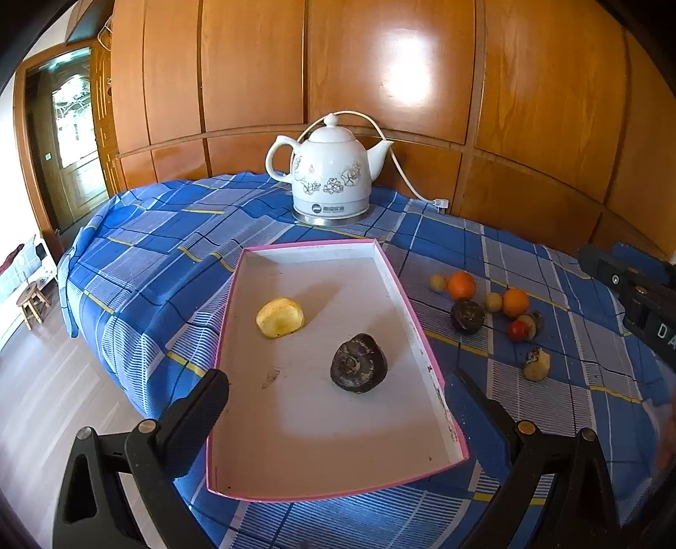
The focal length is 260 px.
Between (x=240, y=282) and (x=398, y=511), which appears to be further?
(x=240, y=282)

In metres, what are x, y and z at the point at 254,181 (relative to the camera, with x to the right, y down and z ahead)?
(-0.227, -0.317, 0.653)

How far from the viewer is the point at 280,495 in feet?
0.484

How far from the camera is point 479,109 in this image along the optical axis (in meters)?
0.369

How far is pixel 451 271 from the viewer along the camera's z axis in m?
0.361

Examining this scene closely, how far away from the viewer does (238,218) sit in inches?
17.97

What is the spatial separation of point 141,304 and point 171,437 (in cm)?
31.9

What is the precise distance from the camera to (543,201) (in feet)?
1.377

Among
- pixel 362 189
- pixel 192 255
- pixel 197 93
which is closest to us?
pixel 192 255

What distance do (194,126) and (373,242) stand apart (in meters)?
0.767

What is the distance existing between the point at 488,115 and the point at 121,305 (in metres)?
0.739

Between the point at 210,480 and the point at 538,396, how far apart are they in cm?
32.1

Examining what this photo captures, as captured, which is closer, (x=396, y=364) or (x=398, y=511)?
(x=398, y=511)

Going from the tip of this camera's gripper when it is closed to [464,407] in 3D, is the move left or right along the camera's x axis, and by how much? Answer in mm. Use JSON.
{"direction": "right", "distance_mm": 50}

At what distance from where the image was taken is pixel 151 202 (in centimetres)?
59.5

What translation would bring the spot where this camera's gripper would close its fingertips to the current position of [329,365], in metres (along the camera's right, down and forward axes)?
(-0.006, 0.032, 0.108)

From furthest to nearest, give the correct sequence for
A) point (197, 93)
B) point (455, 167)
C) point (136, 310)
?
point (197, 93)
point (455, 167)
point (136, 310)

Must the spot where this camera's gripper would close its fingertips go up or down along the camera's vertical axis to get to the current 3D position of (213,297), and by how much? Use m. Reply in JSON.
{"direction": "up", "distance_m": 0.031}

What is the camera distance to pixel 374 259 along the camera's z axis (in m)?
0.363

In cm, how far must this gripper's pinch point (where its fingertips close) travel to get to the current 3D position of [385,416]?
10.6

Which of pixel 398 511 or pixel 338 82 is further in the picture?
pixel 338 82

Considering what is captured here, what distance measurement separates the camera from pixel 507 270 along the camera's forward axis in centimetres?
37.9

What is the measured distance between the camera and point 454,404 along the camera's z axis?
0.093 meters

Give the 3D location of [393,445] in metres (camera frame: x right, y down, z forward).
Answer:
(0.046, 0.121, 0.180)

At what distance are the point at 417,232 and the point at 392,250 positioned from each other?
9.1cm

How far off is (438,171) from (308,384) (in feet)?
1.691

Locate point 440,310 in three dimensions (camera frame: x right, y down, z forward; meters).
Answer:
(0.128, 0.019, 0.302)
